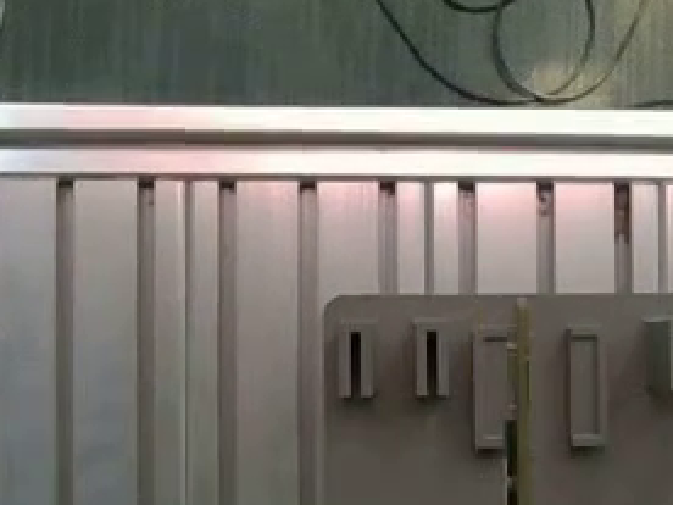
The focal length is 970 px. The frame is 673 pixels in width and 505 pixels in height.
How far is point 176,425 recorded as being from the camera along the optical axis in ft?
1.589

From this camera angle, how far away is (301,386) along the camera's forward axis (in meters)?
0.483

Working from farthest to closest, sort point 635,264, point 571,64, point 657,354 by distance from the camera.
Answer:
point 571,64
point 635,264
point 657,354

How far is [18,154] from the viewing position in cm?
50.4

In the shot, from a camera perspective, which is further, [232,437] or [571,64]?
[571,64]

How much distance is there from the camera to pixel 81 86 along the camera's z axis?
4.529 ft

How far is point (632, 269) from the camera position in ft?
1.573

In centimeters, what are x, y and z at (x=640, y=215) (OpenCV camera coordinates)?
(15.4, -1.9, 48.2)

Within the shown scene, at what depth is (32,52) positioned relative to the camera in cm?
139.1

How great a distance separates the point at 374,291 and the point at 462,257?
0.047 m

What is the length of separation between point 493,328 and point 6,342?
0.785 feet

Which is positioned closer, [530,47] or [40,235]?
[40,235]

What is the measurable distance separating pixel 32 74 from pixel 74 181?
3.114 ft

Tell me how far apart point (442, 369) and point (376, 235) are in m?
0.080

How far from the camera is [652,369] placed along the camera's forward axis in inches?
17.95

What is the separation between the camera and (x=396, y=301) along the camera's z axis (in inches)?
18.77

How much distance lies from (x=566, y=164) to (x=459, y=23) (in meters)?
0.917

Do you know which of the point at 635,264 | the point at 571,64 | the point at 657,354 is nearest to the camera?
the point at 657,354

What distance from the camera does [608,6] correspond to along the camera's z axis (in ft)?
4.443

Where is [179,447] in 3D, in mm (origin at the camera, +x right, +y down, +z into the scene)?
(-77, 97, 483)

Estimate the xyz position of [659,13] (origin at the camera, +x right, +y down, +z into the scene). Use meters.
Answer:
(0.454, -0.335, 1.349)

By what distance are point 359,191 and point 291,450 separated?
133mm

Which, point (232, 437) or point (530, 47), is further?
point (530, 47)
